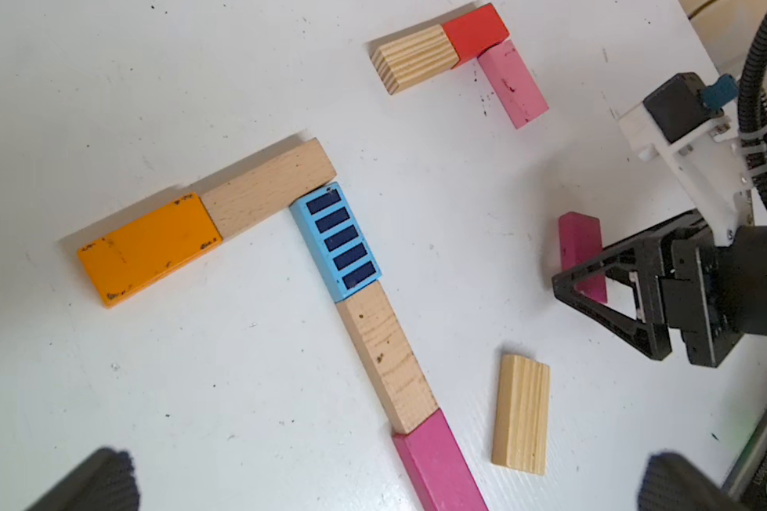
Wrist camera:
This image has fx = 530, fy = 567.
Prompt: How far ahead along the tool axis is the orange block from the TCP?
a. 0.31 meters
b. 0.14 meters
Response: b

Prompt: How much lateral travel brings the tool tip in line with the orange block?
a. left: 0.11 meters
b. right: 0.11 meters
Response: a

